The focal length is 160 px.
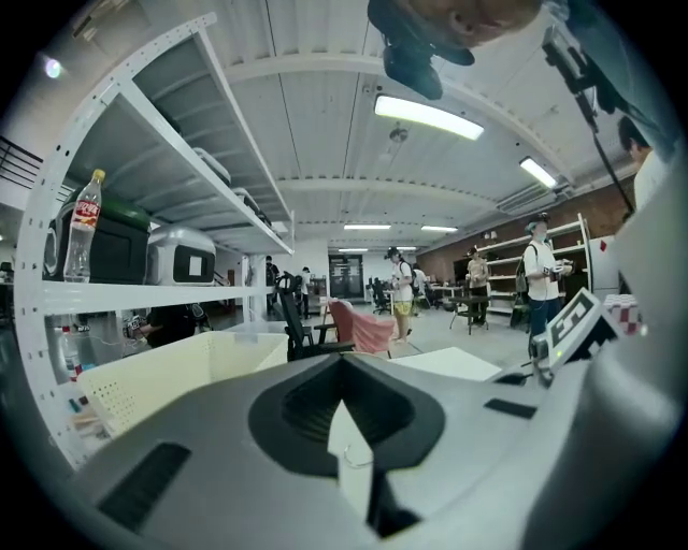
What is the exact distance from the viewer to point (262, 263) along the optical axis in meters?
1.974

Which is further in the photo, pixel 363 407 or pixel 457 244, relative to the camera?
pixel 457 244

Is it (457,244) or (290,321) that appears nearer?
(290,321)

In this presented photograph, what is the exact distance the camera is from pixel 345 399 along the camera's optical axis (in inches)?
3.88

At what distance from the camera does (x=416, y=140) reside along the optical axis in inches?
66.48

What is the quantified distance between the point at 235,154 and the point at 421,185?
314.0cm

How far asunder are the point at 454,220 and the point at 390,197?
2449 millimetres

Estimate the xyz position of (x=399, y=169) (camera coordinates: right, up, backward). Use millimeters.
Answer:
(953, 1781, -2342)

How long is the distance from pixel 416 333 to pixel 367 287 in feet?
7.368

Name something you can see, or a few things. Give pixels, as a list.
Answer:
- container (161, 370)

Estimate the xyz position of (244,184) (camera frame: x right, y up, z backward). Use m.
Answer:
(-0.770, 0.722, -1.066)

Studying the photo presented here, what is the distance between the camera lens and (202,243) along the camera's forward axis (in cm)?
57.7

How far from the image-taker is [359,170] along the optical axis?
2386mm

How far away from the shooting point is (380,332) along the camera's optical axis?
1.690 meters

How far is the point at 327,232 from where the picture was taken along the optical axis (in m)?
4.679

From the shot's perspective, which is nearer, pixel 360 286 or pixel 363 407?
pixel 363 407

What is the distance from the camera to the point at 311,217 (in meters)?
4.188

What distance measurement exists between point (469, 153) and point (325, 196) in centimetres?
268.0
